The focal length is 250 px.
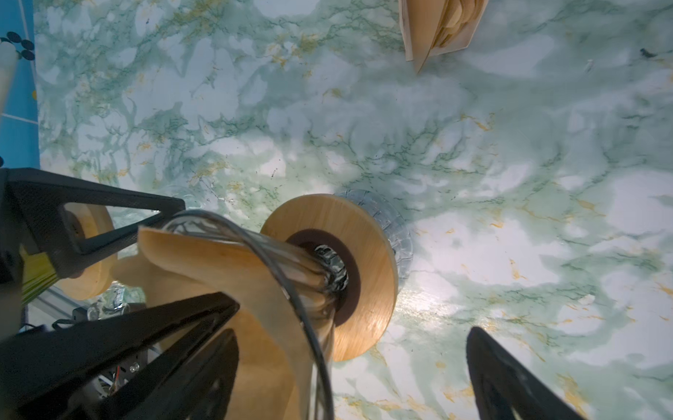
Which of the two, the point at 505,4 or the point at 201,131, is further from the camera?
the point at 201,131

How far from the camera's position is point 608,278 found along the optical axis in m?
0.175

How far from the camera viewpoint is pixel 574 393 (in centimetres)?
19.3

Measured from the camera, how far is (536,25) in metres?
0.176

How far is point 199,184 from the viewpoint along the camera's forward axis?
1.132 ft

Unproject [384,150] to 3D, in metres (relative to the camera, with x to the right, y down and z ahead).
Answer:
(0.048, -0.055, 0.235)

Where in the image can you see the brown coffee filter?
[215, 265]

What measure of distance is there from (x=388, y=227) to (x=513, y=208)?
4.19 inches

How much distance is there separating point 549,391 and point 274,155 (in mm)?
280

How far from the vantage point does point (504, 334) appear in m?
0.210

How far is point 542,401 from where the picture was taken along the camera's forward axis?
6.0cm

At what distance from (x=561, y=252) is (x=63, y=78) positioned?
746 millimetres

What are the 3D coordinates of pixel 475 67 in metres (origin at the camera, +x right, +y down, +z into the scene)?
(0.118, -0.113, 0.196)

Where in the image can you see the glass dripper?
[368,231]

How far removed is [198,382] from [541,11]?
293mm

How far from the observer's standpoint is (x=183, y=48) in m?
0.330

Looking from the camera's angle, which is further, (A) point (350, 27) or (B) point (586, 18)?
(A) point (350, 27)

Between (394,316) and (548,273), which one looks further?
(394,316)

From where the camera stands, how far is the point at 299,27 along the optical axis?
259mm
